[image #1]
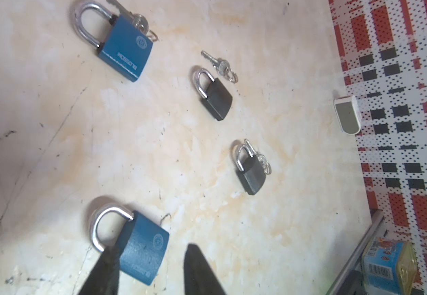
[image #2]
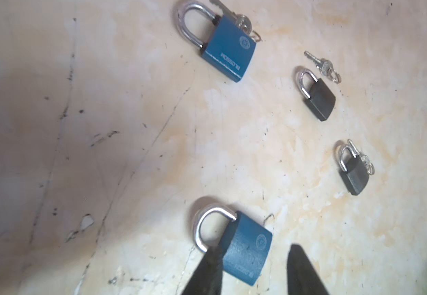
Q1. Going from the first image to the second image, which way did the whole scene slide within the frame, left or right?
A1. Right.

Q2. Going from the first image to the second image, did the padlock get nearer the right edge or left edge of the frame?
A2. Right edge.

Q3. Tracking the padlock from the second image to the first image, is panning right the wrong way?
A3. Yes.

